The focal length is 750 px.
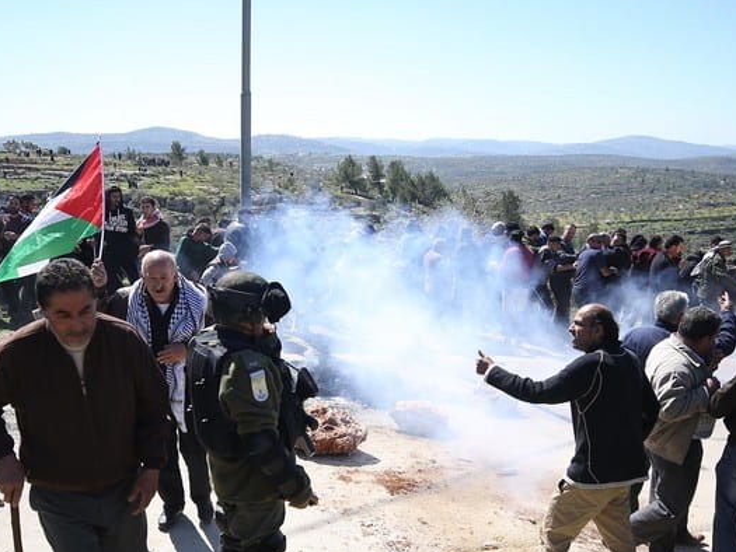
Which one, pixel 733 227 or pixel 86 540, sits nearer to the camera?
pixel 86 540

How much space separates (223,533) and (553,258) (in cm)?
1117

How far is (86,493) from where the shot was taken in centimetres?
321

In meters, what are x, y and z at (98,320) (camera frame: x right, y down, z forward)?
(-1.18, 0.20, 3.24)

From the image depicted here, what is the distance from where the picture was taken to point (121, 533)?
3.35 meters

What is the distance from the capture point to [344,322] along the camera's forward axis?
41.1 feet

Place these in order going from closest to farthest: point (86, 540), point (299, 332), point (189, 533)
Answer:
point (86, 540) < point (189, 533) < point (299, 332)

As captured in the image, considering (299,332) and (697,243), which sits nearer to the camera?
(299,332)

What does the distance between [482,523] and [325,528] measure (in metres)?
1.28

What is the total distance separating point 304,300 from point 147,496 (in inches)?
386

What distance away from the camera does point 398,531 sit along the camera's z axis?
17.9 feet

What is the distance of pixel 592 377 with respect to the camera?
13.4ft

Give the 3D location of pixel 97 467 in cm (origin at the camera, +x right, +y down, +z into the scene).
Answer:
(-119, 85, 317)

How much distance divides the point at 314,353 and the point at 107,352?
7233mm

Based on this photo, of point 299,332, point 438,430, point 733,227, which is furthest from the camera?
point 733,227

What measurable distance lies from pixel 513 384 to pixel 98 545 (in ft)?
7.65

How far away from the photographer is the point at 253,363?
11.4ft

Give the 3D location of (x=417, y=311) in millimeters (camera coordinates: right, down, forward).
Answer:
(860, 696, 13391)

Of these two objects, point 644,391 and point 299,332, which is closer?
point 644,391

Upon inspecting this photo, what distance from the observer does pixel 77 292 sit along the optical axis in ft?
9.97

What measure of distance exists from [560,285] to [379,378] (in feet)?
18.5

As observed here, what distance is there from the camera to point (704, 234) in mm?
29092

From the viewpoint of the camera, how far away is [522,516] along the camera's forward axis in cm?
594
